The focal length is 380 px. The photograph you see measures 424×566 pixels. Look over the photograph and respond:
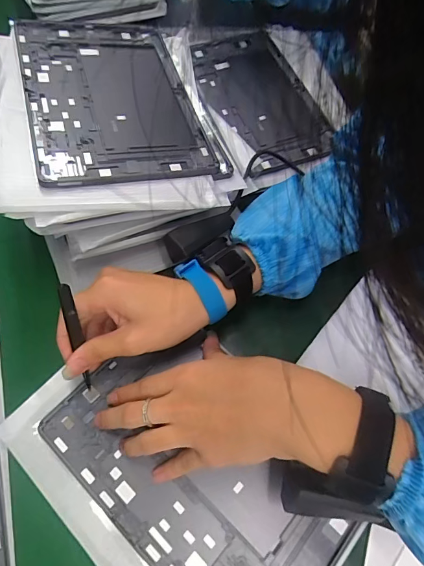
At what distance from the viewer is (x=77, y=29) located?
0.435 metres

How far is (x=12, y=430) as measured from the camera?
340 mm

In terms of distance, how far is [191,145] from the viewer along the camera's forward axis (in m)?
0.390

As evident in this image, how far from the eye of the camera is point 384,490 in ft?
0.729

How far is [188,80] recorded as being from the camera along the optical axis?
431mm

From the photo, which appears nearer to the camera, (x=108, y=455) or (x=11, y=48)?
(x=108, y=455)

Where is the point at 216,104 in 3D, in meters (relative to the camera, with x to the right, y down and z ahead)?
(0.007, -0.239, 0.504)

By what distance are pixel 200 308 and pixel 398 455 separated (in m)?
0.185

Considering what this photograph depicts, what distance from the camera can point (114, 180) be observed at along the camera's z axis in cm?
34.4

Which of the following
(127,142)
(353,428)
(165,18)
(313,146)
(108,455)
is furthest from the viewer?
(165,18)

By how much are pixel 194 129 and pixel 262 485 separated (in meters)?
0.351

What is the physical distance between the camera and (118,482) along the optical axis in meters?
0.321

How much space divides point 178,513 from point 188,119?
0.377 metres

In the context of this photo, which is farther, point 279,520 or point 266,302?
point 266,302

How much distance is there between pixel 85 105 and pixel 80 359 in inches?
10.08

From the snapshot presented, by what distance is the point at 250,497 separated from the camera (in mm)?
317

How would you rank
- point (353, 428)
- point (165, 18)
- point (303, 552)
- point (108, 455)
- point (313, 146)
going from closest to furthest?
point (353, 428) → point (303, 552) → point (108, 455) → point (313, 146) → point (165, 18)

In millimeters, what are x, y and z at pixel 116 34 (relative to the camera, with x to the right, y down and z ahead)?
(-113, -295, 447)

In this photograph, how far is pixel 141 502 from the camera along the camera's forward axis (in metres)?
0.314

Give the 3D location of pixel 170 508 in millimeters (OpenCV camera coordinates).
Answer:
(-34, 187, 313)

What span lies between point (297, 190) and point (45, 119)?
258mm

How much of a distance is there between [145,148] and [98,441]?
278 mm

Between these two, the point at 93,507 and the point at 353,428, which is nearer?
the point at 353,428
